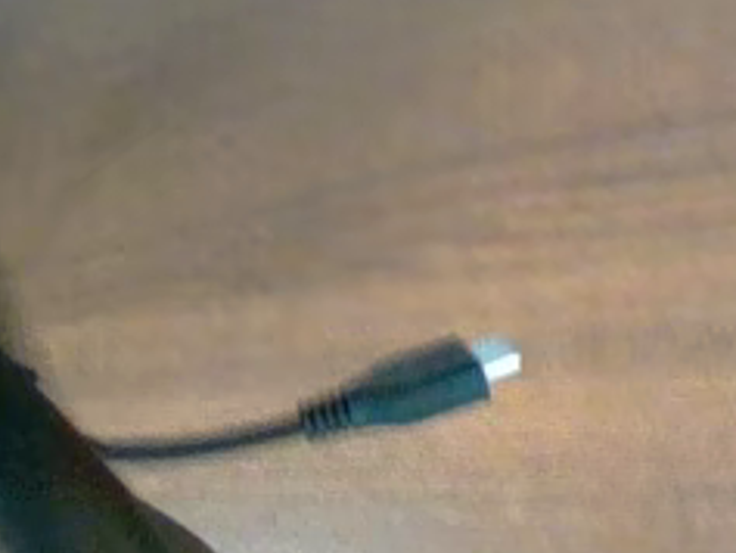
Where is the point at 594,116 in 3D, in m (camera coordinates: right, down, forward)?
(0.097, -0.069, 0.450)

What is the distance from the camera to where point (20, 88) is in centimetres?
65.0

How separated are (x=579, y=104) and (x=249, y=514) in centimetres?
24.3

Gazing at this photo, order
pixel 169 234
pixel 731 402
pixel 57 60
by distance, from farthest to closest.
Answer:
1. pixel 57 60
2. pixel 169 234
3. pixel 731 402

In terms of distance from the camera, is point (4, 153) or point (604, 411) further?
point (4, 153)

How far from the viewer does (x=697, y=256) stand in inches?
16.28

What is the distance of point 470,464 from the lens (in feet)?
1.43

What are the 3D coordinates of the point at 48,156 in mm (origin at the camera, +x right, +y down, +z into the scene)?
(-202, -75, 619)

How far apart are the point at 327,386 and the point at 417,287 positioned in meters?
0.06

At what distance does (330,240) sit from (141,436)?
0.15 metres

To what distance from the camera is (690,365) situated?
0.40 metres

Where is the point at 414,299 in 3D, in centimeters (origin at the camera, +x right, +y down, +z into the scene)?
(2.0, 1.1, 47.0)

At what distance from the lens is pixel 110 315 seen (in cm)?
56.0

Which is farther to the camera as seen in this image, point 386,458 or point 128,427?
point 128,427

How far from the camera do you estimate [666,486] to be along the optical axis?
0.40 m

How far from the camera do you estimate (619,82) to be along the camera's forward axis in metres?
0.45

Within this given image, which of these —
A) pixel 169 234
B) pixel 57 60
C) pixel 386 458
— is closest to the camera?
pixel 386 458

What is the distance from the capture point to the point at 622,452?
408 millimetres

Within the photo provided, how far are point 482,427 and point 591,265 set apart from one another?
0.08 metres

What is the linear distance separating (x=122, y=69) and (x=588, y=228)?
0.31m

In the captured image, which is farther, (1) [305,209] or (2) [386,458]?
(1) [305,209]

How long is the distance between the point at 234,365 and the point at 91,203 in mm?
153

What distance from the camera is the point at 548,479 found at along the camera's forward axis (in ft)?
1.38
